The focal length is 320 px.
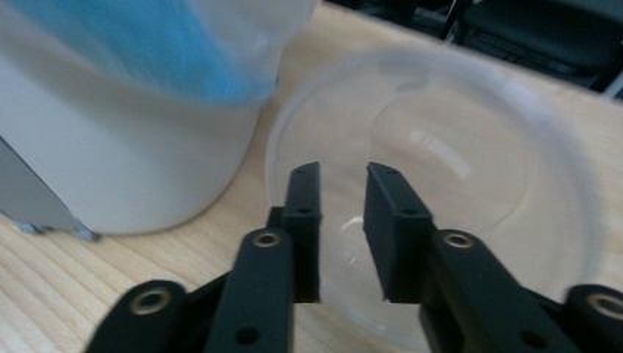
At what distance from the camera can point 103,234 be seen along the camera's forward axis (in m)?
0.168

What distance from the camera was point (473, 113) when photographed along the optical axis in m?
0.272

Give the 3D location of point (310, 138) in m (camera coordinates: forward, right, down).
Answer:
(0.236, 0.000, -0.027)

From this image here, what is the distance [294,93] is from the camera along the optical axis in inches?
10.58

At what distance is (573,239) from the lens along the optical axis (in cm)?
19.5

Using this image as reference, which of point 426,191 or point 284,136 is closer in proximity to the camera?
point 426,191

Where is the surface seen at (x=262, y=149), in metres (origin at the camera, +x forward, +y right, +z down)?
(0.225, -0.034, -0.019)

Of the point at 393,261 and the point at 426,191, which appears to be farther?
the point at 426,191

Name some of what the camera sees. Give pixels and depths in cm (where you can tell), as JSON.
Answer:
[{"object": "bluish bag", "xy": [149, 44], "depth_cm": 8.2}, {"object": "clear plastic cup", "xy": [472, 147]}]

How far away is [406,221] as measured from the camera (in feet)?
0.251

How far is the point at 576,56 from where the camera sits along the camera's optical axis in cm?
74.9

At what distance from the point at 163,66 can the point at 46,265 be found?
0.138m

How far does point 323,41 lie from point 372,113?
0.410 ft

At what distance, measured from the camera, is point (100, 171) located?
12.7cm

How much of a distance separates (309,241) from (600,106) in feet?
1.168

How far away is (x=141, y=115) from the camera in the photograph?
0.114m

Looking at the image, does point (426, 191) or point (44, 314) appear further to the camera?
point (426, 191)

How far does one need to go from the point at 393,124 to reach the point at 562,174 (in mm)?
127
